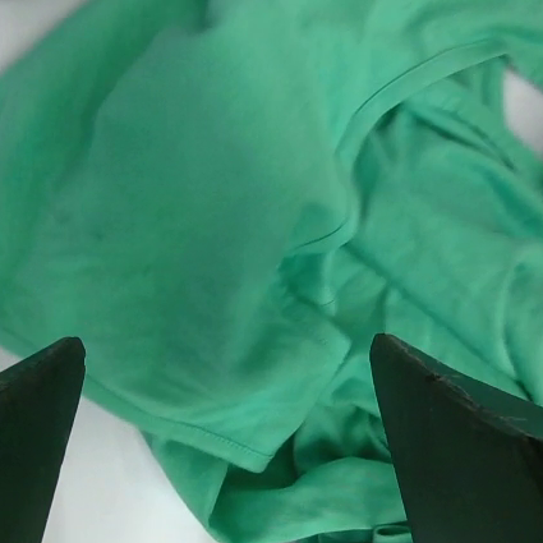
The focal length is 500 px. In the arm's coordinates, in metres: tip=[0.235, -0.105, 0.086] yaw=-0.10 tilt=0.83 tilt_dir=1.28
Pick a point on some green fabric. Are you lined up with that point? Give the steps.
Green fabric: at (243, 175)
Going straight down, the gripper lands at: (208, 330)
Error right in the image ≈ 0.010 m
Error up in the image ≈ 0.053 m
Image right, in the arm's axes = (cos(yaw), sin(yaw)) = (cos(-0.10), sin(-0.10)) = (0.995, -0.100)
Image up, in the arm's axes = (-sin(yaw), cos(yaw)) = (0.100, 0.995)
Move = error right * image right + error up * image up = 0.010 * (0.995, -0.100) + 0.053 * (0.100, 0.995) = (0.015, 0.052) m
Target = tip + move = (0.235, -0.105) + (0.015, 0.052) = (0.250, -0.053) m
Distance to move = sqrt(0.015^2 + 0.052^2) = 0.054 m
Lined up (within 0.02 m)? 0.054 >= 0.02, so no
